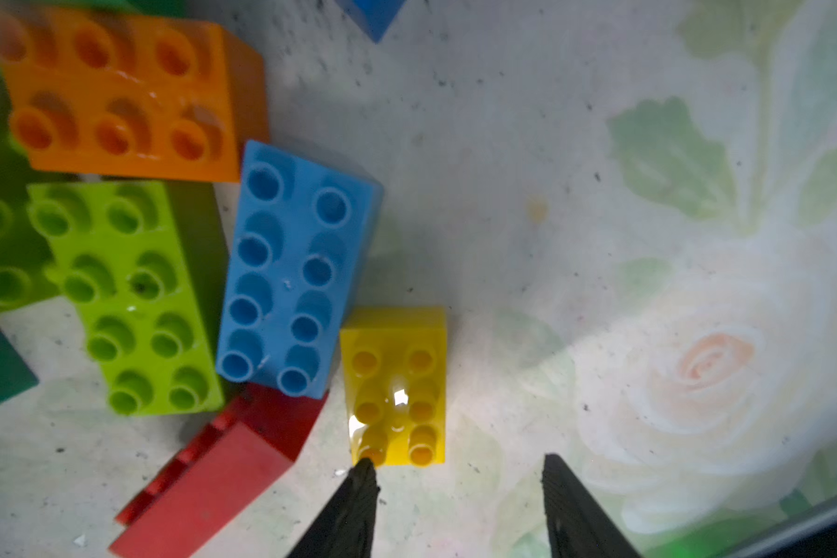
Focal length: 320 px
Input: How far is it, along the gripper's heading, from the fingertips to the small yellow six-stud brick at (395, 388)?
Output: 1.5 centimeters
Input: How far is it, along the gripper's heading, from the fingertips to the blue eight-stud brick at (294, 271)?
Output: 1.8 centimeters
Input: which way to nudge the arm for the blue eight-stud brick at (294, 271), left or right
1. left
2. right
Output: 1.
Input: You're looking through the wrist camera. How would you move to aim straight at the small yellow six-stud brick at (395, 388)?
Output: left 1.9 centimeters, up 1.6 centimeters
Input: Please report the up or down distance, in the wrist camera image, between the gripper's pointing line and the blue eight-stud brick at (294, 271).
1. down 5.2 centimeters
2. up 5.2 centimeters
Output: 2.
